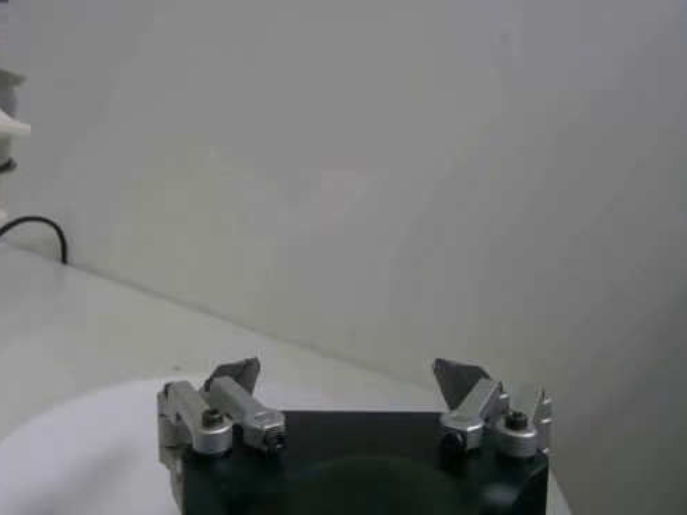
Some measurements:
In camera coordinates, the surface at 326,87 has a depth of 52.8 cm.
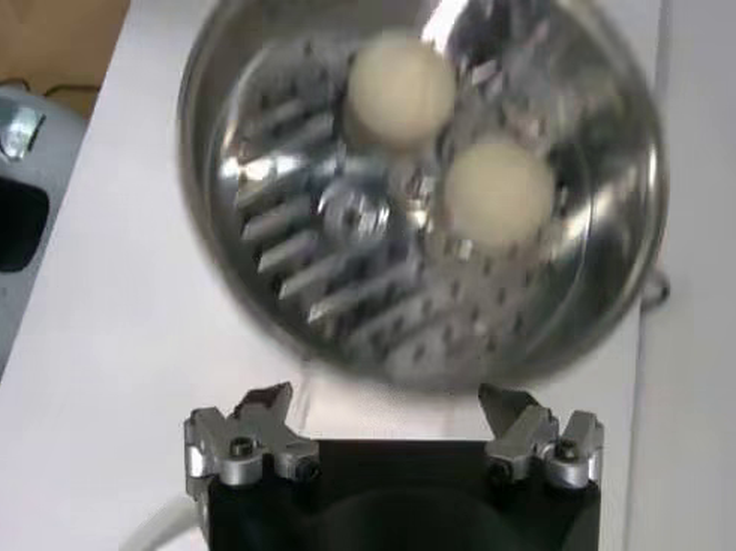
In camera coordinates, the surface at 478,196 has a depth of 32.5 cm.
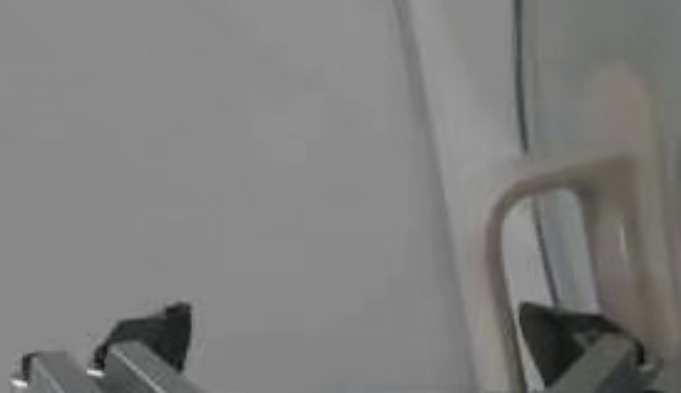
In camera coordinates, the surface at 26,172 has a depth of 52.9 cm.
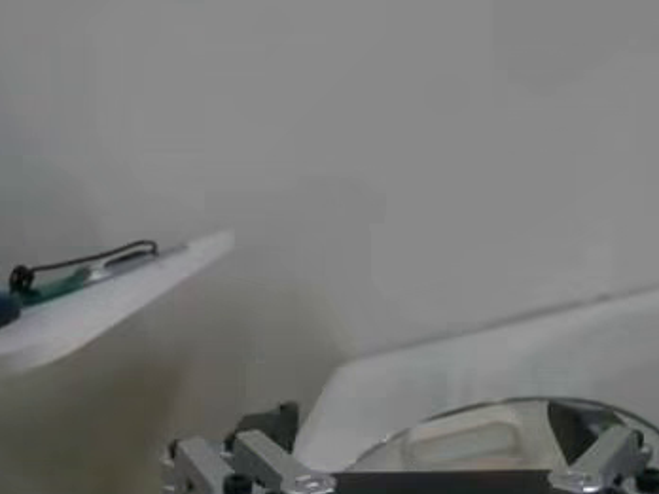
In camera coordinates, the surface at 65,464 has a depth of 100.2 cm.
